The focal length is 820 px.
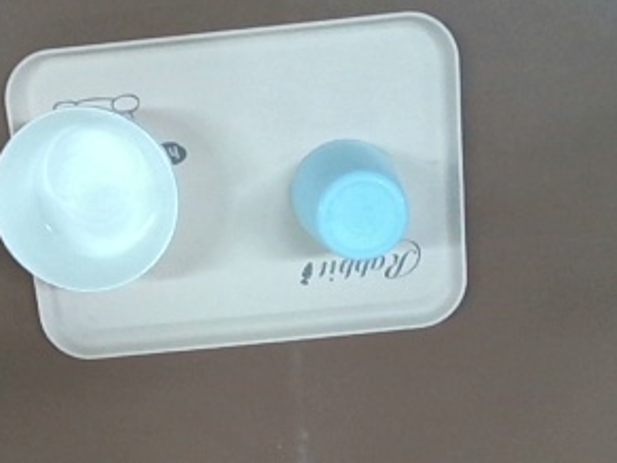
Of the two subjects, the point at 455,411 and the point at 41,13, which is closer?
the point at 41,13

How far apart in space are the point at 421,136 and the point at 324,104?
71mm

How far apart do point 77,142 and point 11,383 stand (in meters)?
0.191

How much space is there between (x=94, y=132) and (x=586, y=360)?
0.393 m

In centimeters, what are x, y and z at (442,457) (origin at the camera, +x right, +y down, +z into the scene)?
(10.0, 17.2, 63.3)

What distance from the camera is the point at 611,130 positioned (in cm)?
59.3

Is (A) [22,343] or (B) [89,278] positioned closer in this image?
(B) [89,278]

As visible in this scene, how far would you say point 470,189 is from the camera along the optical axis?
59.2 cm

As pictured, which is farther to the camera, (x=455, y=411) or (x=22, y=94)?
(x=455, y=411)

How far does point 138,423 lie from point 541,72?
38.1 centimetres

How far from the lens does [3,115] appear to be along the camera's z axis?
0.544 metres

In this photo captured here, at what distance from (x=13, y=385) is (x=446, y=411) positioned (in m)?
0.324

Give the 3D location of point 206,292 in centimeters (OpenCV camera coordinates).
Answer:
(-7.4, 4.4, 58.4)

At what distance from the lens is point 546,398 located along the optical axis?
24.85 inches

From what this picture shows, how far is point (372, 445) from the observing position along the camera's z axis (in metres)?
0.625

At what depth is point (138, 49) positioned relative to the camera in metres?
0.544

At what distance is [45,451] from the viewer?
599 mm

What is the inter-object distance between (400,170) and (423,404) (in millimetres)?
178

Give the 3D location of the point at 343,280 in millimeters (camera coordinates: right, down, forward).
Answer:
(24, 35, 593)

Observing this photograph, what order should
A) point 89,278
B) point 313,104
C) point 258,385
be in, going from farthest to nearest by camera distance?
point 258,385 > point 313,104 > point 89,278

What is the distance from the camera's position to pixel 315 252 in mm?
587

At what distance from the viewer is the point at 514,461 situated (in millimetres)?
640

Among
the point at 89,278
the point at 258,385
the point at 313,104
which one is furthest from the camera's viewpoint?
the point at 258,385
